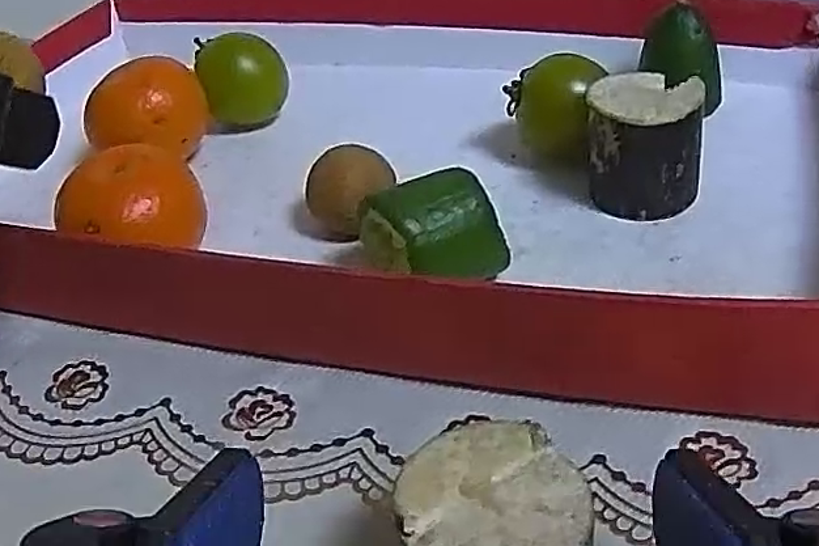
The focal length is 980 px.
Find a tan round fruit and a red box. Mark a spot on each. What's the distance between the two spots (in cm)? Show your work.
Tan round fruit: pixel (335, 204), depth: about 28.0 cm
Red box: pixel (756, 358), depth: about 20.0 cm
Difference across the image: about 10.4 cm
Depth difference = 28.0 - 20.0 = 8.0 cm
Straight-line distance = sqrt(difference across the image^2 + depth difference^2) = sqrt(10.4^2 + 8.0^2) = 13.1 cm
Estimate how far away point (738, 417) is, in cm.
21.1
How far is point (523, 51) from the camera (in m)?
0.376
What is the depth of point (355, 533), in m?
0.194
